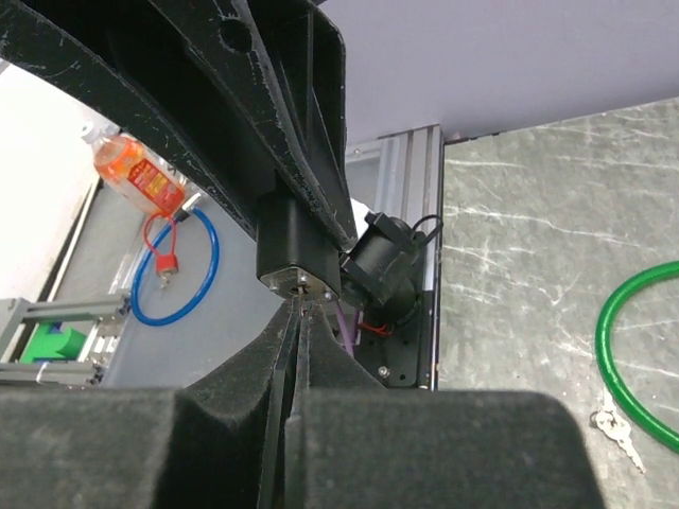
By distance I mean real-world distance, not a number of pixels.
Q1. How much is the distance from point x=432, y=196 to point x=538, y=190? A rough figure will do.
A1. Looks like 13 cm.

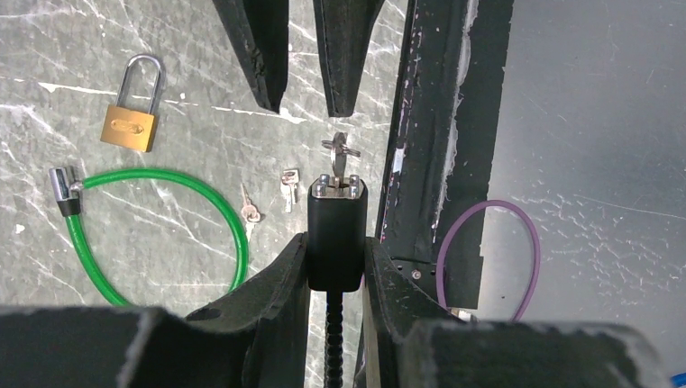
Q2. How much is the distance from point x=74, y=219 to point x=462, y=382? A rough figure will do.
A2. Looks like 55 cm.

